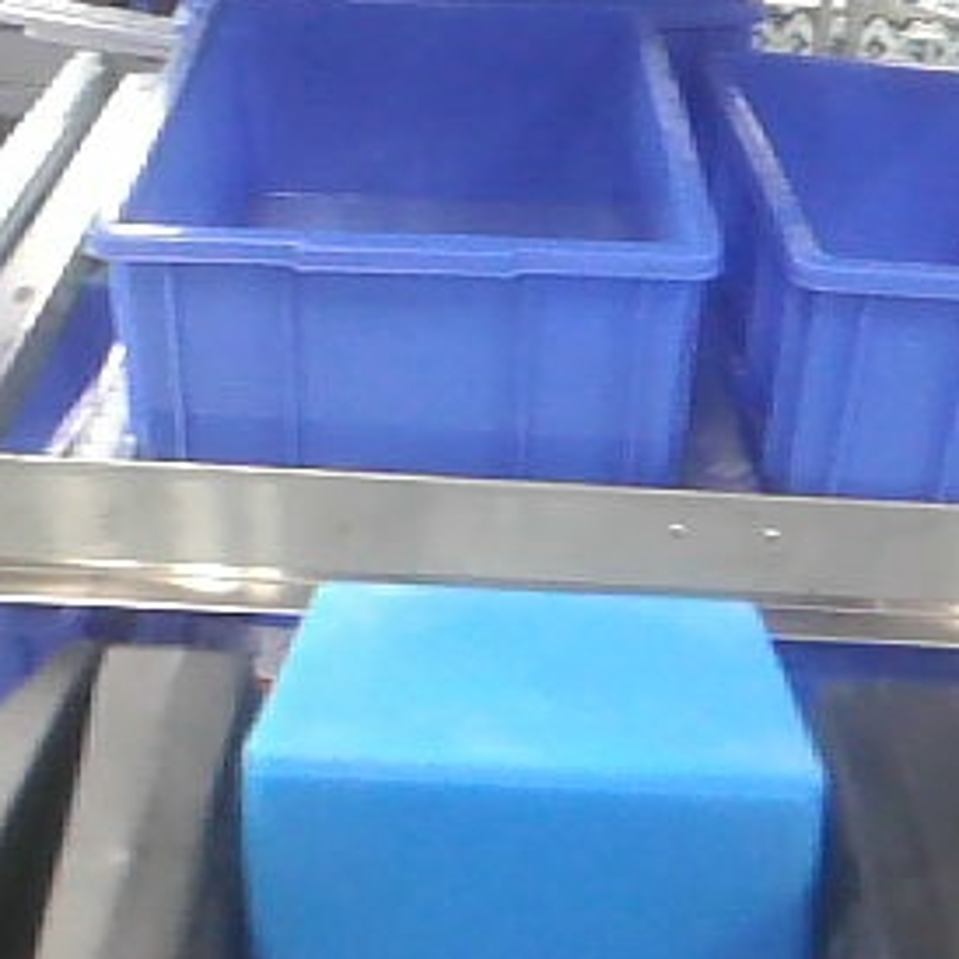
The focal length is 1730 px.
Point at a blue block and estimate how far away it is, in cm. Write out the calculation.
Location: (533, 810)
Edges: (249, 922), (805, 948)
Apparent size = √((805 − 249)² + (948 − 922)²) = 557 px
Actual size ≈ 3.1 cm
Distance from the camera = focal length × actual size / apparent size = 1730 × 3.1 / 557 = 9.6 cm
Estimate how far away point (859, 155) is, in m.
1.391
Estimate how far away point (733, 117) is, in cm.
109.1
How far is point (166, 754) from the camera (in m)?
0.098
